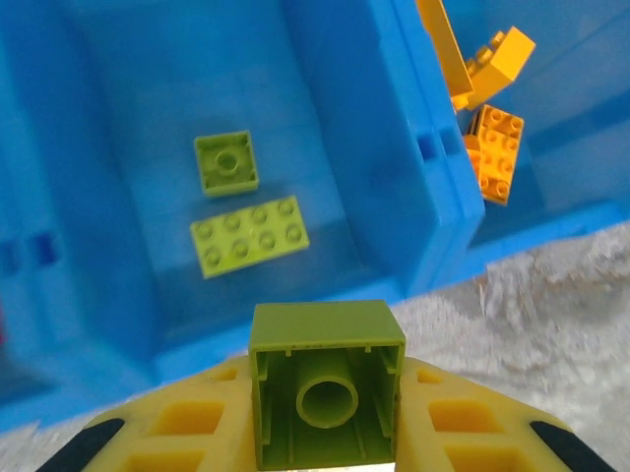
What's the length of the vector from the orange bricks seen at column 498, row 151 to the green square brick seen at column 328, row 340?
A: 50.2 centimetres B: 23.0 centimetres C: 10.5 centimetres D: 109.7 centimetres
B
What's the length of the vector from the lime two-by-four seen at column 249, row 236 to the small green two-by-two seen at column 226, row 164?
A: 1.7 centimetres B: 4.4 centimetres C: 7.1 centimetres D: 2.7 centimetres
B
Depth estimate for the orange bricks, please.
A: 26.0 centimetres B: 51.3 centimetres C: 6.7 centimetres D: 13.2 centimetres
A
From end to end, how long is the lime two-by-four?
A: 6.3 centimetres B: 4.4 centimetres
A
